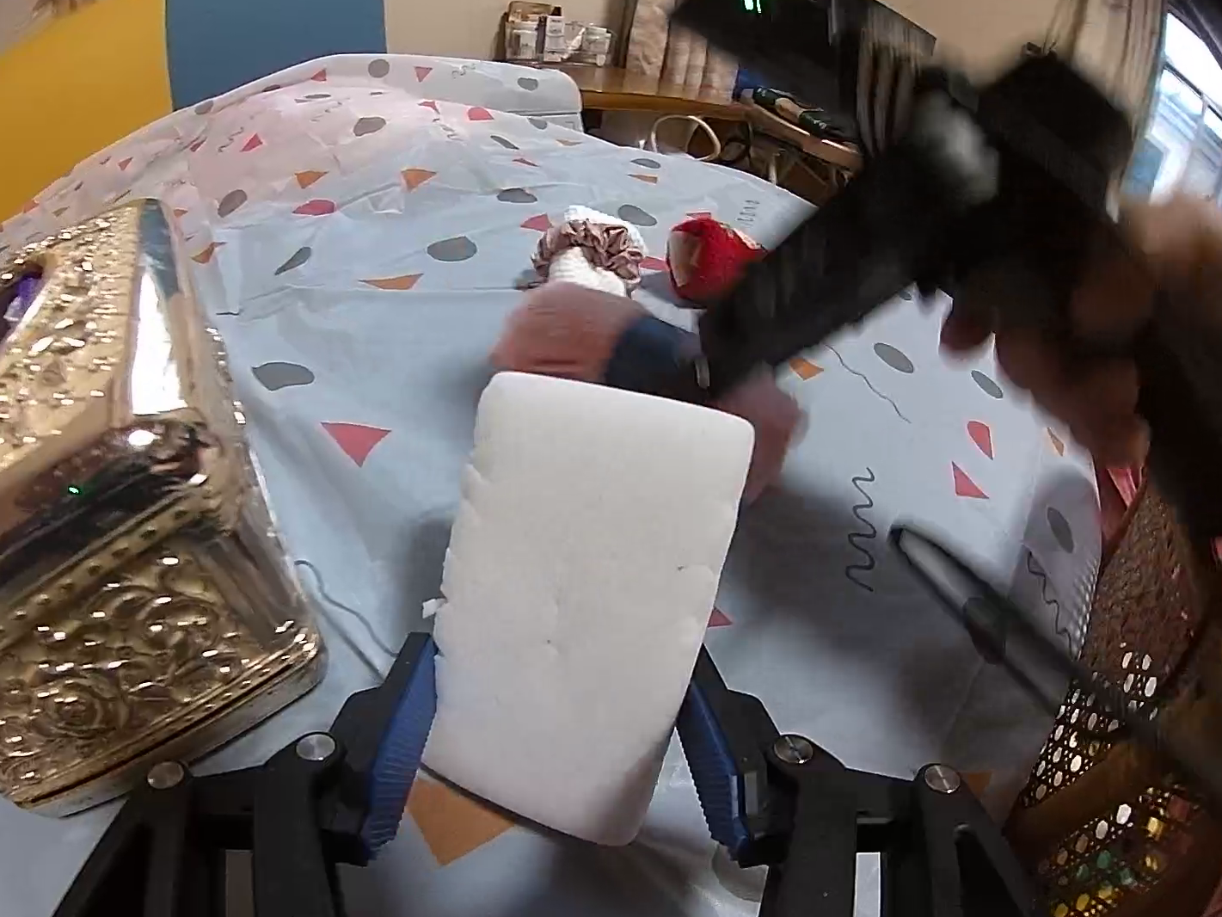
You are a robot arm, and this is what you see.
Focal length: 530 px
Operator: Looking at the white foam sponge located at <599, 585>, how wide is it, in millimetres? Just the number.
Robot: 57
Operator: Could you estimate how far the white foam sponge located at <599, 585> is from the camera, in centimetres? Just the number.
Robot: 10.4
